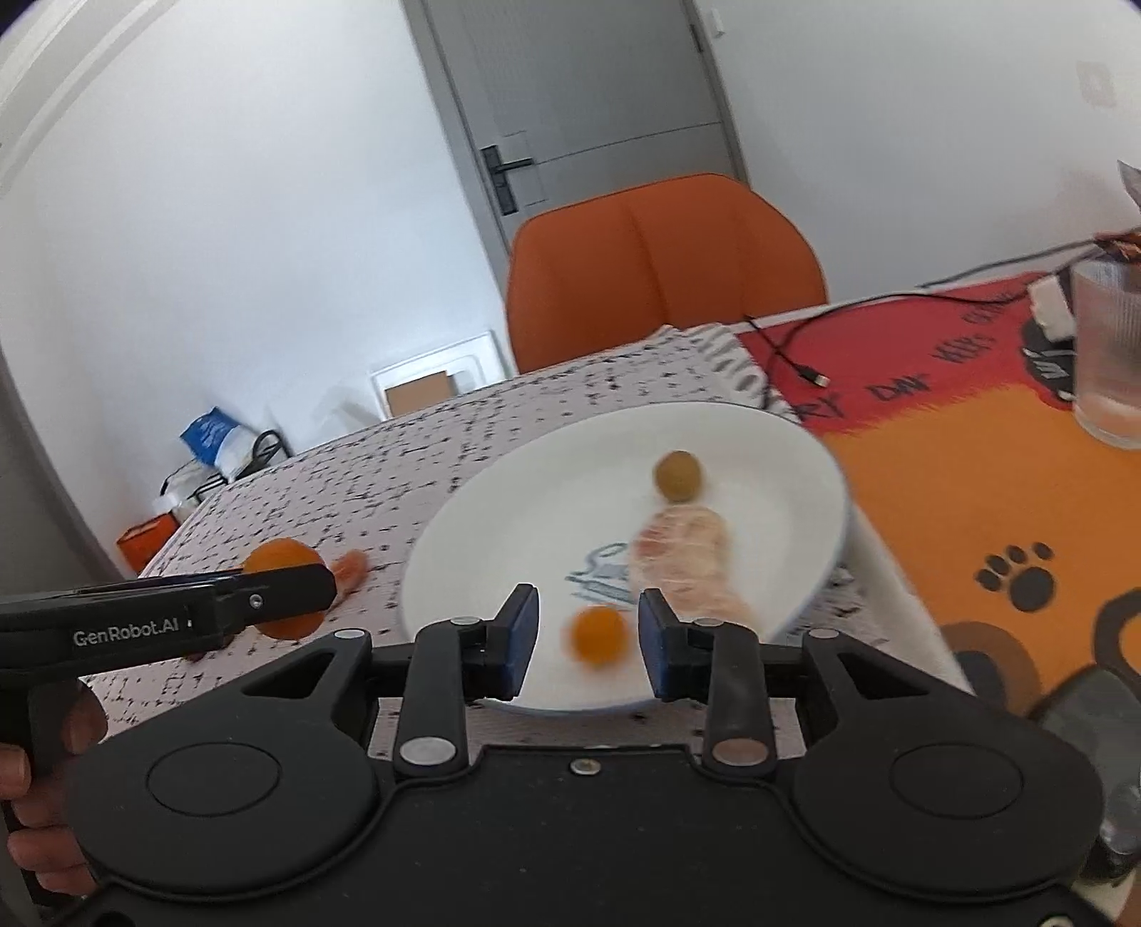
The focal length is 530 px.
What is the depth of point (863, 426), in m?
0.307
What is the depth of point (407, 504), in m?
0.376
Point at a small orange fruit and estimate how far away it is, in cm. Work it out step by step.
Location: (597, 637)
Edge pixels: (597, 605), (597, 669)
Span in pixels = 669 - 605 = 64 px
True span: about 2.5 cm
Depth = focal length * true span / span in pixels = 530 * 2.5 / 64 = 20.7 cm
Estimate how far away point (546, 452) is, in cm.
31.5
